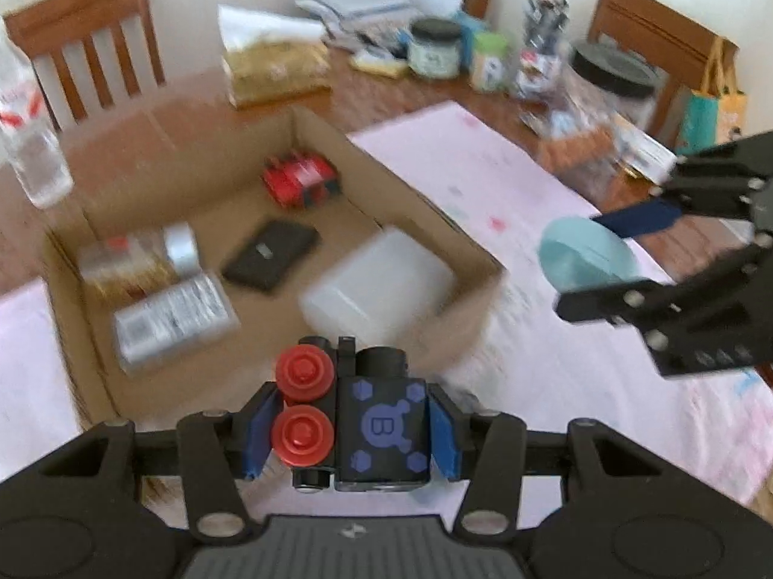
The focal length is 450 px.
Of the statements the blocky black toy at (385, 424) is nearer or the red toy at (301, 177) is nearer, regarding closeness to the lens, which one is an error?
[A] the blocky black toy is nearer
[B] the red toy is nearer
Answer: [B]
Should a gripper that must stay clear of the foil-wrapped pack at (172, 322) avoid moving left from the blocky black toy at (385, 424), as seen by the camera?
[A] yes
[B] no
Answer: [A]
Flicking between left and right images of a stereo camera here, which would appear to jump more: the blocky black toy at (385, 424) or the foil-wrapped pack at (172, 322)?
[A] the blocky black toy
[B] the foil-wrapped pack
Answer: [A]
To close the gap between the red toy at (301, 177) and the foil-wrapped pack at (172, 322) by moving only the foil-wrapped pack at (172, 322), which way should the arm slide it in the image, left or right?
[A] right
[B] left
Answer: [A]
If pixels are streamed from the bottom row upward, does the blocky black toy at (385, 424) arrive before the red toy at (301, 177)?
[A] no
[B] yes
Answer: [B]
